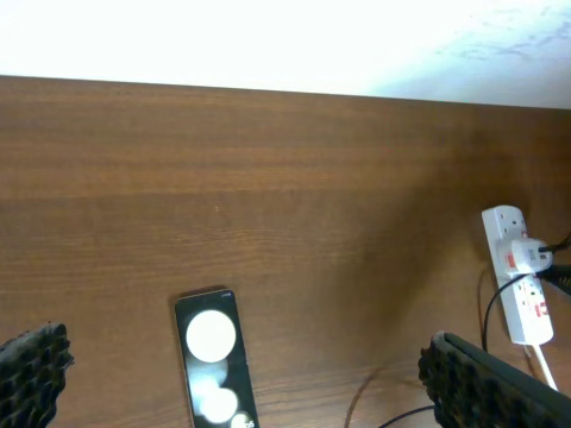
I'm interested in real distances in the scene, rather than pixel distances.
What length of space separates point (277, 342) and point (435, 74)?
44.4 centimetres

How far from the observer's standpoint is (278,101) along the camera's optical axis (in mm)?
548

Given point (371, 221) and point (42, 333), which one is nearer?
point (42, 333)

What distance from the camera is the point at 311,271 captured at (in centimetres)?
50.2

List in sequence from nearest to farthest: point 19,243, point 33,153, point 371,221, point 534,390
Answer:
point 534,390, point 19,243, point 33,153, point 371,221

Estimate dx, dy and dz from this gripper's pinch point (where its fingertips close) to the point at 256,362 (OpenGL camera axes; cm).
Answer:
(-2.6, -13.8, -35.2)

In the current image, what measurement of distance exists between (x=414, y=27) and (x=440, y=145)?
23.0cm

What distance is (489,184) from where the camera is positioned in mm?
666

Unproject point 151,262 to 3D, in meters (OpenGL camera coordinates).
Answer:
(-0.153, -0.055, -0.429)

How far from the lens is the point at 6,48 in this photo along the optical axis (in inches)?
14.92

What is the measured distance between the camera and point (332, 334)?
49.2 centimetres

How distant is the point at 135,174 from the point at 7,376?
0.406 meters

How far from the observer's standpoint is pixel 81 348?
38.1 cm

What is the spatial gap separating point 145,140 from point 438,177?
0.443 metres

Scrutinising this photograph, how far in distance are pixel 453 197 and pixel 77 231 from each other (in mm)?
541

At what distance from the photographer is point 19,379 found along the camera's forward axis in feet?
0.236

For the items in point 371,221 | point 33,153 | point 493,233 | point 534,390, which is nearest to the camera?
point 534,390

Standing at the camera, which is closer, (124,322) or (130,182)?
(124,322)

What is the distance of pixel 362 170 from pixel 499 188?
0.866 feet

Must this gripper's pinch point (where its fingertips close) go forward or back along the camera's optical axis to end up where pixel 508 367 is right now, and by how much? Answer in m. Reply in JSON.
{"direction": "back", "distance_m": 0.017}

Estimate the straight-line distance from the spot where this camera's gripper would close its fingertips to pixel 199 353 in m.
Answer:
0.356

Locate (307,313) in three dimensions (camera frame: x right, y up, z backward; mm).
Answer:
(27, -124, -486)

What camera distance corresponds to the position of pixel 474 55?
0.548 meters

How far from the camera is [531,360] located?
0.604 metres

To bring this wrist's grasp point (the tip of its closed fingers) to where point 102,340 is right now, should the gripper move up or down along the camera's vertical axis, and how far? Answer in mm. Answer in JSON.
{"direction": "down", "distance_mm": 100}

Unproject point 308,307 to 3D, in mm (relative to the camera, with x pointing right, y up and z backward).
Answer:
(28, -117, -489)

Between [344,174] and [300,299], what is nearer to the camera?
[300,299]
